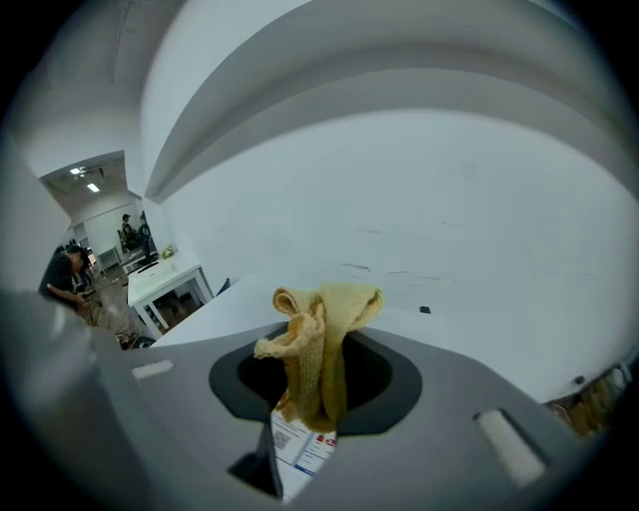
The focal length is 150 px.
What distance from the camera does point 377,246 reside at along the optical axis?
32.8 cm

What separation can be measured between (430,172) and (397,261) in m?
0.198

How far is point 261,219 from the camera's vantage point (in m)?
0.471

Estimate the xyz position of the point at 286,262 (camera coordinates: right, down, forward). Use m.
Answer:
(-0.112, 0.038, 0.493)

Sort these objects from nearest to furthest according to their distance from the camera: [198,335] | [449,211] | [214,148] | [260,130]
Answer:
[198,335], [449,211], [260,130], [214,148]

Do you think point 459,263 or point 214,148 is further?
point 214,148

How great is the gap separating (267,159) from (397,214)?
1.210 ft

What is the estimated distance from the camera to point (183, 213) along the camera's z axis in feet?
2.811

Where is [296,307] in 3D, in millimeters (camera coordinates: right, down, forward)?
(-17, 40, 102)

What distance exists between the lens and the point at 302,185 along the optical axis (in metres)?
0.356

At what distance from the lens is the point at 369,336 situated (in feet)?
0.262

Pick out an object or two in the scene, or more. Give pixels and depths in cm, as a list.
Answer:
- cloth [319,344]: 7.8 cm

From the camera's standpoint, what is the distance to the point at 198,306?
1596 mm

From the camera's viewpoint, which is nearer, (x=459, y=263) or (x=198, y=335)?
(x=198, y=335)

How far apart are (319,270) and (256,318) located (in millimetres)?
231

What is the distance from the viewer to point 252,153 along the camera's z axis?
387 millimetres

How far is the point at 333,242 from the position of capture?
37.8 cm

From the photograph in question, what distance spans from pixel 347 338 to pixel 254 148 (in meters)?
0.511
